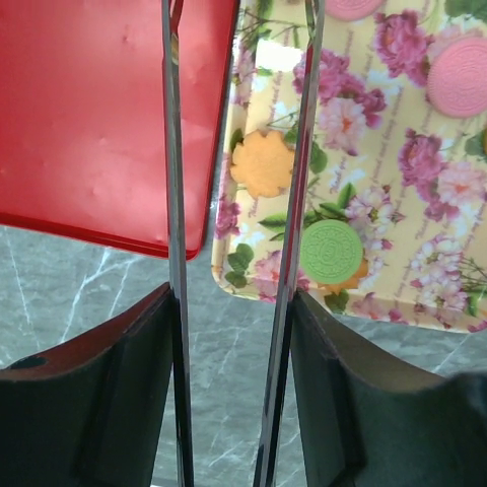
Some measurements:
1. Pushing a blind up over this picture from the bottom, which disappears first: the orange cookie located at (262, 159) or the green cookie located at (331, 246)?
the green cookie
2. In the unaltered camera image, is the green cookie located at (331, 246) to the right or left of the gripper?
right
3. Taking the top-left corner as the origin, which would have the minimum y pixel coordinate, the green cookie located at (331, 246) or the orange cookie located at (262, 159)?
the orange cookie
